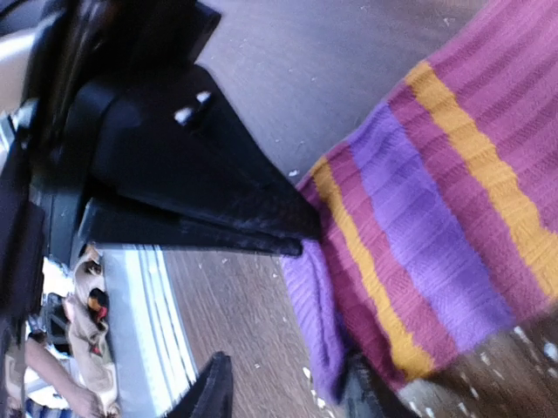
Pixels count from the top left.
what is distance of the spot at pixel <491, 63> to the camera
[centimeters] 6.7 centimeters
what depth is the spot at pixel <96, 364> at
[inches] 17.3 inches
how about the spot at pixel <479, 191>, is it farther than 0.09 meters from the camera No
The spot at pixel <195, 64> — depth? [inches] 3.7 inches
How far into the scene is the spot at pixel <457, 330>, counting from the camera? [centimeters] 6.6 centimeters
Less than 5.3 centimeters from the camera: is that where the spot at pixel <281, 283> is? No
